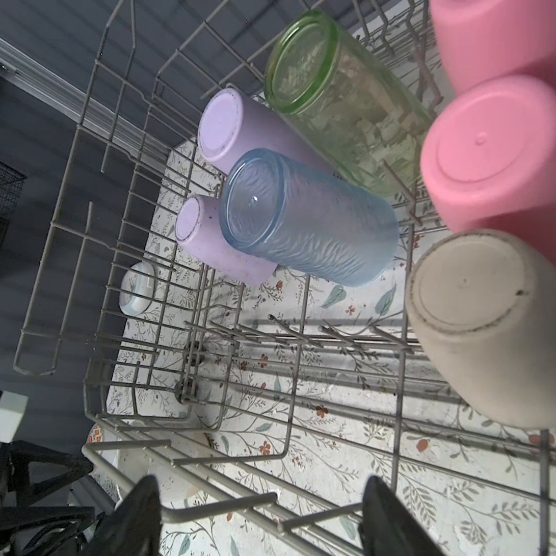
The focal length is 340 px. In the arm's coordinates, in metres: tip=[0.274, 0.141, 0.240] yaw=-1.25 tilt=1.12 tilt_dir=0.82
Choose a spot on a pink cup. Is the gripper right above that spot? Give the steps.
Pink cup: at (538, 39)
Going straight down, the gripper lands at: (472, 480)
Offset right in the image ~ 0.106 m
Offset up in the image ~ 0.200 m
Image right, in the arm's axes = (cos(yaw), sin(yaw)) = (cos(-1.25), sin(-1.25)) = (0.315, -0.949)
Image up, in the arm's axes = (-sin(yaw), cos(yaw)) = (0.949, 0.315)
Move = offset right * image right + offset up * image up = 0.106 * (0.315, -0.949) + 0.200 * (0.949, 0.315) = (0.223, -0.038) m
New position = tip + move = (0.274, 0.141) + (0.223, -0.038) = (0.497, 0.103) m
Length of the move = sqrt(0.223**2 + (-0.038)**2) = 0.226 m
Lined up (within 0.02 m)? 0.226 >= 0.02, so no
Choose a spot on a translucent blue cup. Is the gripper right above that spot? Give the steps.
Translucent blue cup: at (300, 219)
Going straight down, the gripper lands at: (472, 480)
Offset right in the image ~ -0.032 m
Offset up in the image ~ 0.145 m
Image right, in the arm's axes = (cos(yaw), sin(yaw)) = (cos(-1.25), sin(-1.25)) = (0.315, -0.949)
Image up, in the arm's axes = (-sin(yaw), cos(yaw)) = (0.949, 0.315)
Move = offset right * image right + offset up * image up = -0.032 * (0.315, -0.949) + 0.145 * (0.949, 0.315) = (0.128, 0.076) m
New position = tip + move = (0.274, 0.141) + (0.128, 0.076) = (0.402, 0.217) m
Length of the move = sqrt(0.128**2 + 0.076**2) = 0.149 m
Lined up (within 0.02 m)? 0.149 >= 0.02, so no
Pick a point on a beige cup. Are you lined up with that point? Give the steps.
Beige cup: at (501, 321)
Going straight down, the gripper lands at: (472, 480)
Offset right in the image ~ 0.056 m
Offset up in the image ~ 0.054 m
Image right, in the arm's axes = (cos(yaw), sin(yaw)) = (cos(-1.25), sin(-1.25)) = (0.315, -0.949)
Image up, in the arm's axes = (-sin(yaw), cos(yaw)) = (0.949, 0.315)
Move = offset right * image right + offset up * image up = 0.056 * (0.315, -0.949) + 0.054 * (0.949, 0.315) = (0.069, -0.036) m
New position = tip + move = (0.274, 0.141) + (0.069, -0.036) = (0.343, 0.105) m
Length of the move = sqrt(0.069**2 + (-0.036)**2) = 0.078 m
Lined up (within 0.02 m)? 0.078 >= 0.02, so no
